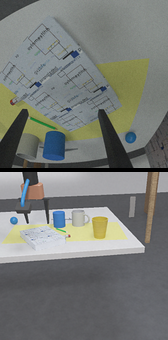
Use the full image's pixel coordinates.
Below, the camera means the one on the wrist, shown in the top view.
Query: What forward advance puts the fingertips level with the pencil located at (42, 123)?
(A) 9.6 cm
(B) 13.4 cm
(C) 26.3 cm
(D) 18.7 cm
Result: A
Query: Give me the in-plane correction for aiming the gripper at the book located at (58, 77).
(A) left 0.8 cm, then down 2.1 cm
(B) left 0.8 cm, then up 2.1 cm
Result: B
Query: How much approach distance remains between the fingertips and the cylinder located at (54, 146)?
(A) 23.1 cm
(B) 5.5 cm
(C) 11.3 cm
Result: B
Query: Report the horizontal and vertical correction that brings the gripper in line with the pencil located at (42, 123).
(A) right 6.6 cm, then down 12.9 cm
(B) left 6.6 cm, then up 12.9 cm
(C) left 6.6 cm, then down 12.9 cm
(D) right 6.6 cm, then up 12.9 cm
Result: C
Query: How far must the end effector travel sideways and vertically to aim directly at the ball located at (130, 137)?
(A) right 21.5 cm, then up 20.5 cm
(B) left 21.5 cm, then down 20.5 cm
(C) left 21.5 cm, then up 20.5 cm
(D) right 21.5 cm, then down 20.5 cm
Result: D
